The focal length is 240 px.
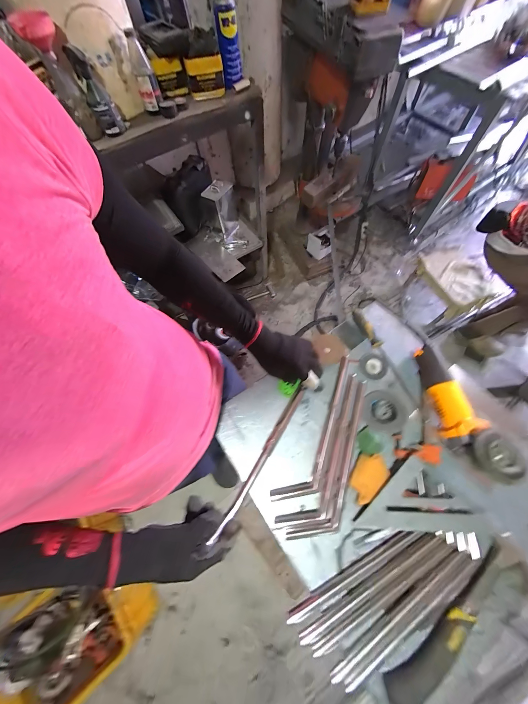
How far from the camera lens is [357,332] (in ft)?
2.040

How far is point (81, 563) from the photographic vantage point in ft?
1.111

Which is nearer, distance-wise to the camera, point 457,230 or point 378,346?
point 378,346

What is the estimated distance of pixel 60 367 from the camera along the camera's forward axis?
0.186 m

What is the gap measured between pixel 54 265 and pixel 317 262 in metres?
1.760

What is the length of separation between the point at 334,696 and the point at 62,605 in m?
1.242

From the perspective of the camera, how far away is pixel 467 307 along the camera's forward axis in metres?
1.596

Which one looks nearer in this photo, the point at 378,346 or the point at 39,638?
the point at 378,346

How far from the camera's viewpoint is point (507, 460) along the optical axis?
0.404 m

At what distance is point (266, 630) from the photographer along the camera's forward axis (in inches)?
42.60

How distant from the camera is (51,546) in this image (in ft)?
1.100

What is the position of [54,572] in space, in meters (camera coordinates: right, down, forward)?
(-0.270, 0.286, 0.328)

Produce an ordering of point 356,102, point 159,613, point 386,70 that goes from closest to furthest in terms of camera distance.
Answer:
point 386,70 → point 356,102 → point 159,613

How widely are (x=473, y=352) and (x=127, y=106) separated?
2040 millimetres

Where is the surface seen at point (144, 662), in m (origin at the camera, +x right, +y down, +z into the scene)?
(-0.535, 1.405, 1.143)

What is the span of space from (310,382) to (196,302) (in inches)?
11.33

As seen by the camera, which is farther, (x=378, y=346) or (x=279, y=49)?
(x=279, y=49)

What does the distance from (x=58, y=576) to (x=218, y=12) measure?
4.432 ft

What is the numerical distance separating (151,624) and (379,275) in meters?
2.403

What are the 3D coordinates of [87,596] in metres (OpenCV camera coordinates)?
(-0.772, 1.074, 1.110)

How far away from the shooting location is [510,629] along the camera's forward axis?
0.957m

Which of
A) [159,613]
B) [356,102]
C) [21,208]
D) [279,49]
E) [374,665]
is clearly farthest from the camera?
[279,49]

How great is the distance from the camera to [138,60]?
68.5 centimetres
